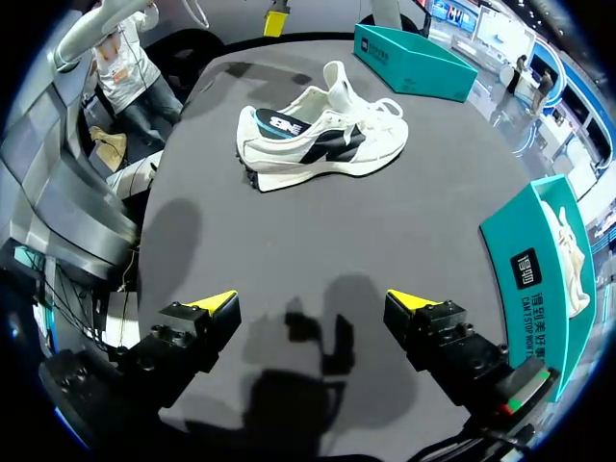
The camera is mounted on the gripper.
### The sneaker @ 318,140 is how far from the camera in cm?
24.7 cm.

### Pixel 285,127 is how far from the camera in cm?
25.2 cm.

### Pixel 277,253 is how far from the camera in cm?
27.1 cm.

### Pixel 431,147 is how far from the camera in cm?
35.4 cm.

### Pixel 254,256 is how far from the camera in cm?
26.9 cm.

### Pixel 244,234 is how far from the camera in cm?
28.4 cm.

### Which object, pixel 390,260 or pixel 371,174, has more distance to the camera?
Looks like pixel 371,174.

